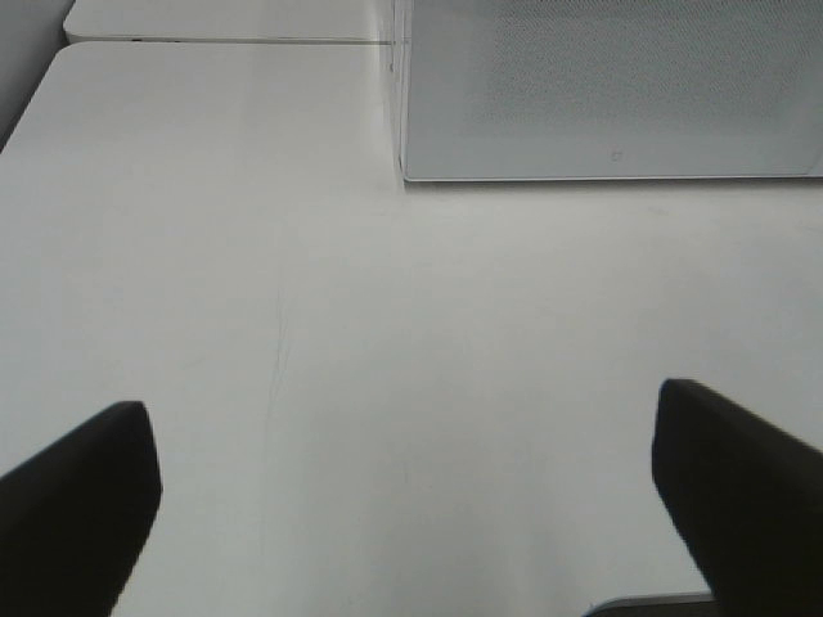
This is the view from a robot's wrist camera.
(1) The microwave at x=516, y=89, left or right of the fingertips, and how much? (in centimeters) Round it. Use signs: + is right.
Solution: +9
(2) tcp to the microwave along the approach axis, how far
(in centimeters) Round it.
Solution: 40
